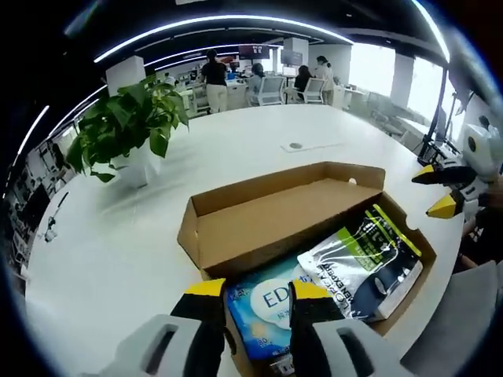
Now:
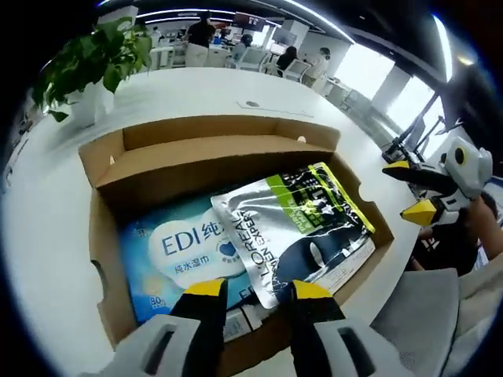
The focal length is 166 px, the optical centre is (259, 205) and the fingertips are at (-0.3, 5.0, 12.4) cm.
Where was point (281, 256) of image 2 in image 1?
[356, 293]
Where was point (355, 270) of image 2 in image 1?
[408, 290]
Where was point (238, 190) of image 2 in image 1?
[317, 247]
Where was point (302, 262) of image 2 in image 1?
[371, 293]
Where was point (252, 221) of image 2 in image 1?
[332, 270]
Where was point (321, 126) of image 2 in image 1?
[368, 167]
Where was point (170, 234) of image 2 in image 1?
[269, 290]
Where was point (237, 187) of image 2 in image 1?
[315, 244]
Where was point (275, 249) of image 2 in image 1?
[351, 288]
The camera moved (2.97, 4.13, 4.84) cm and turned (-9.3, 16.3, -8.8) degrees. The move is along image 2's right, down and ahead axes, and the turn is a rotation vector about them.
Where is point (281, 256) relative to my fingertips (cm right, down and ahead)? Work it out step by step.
In image 1: (356, 293)
Lens distortion: too large to triangulate
Depth by eye ≈ 13.7 cm
Right of the camera ≈ 1.9 cm
Down from the camera ≈ 4.4 cm
Offset = (right, down, depth) - fingertips = (1.9, 4.4, 13.7) - (-0.3, 5.0, 12.4) = (2.2, -0.6, 1.3) cm
Would the fingertips close on that exact spot? maybe
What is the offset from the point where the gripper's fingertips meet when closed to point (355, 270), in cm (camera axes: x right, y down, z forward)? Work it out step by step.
In image 1: (408, 290)
Lens distortion: too large to triangulate
Depth by eye ≈ 14.6 cm
Right of the camera ≈ 10.3 cm
Down from the camera ≈ 7.0 cm
Offset = (right, down, depth) - fingertips = (10.3, 7.0, 14.6) - (-0.3, 5.0, 12.4) = (10.6, 2.0, 2.2) cm
Would the fingertips close on that exact spot? no
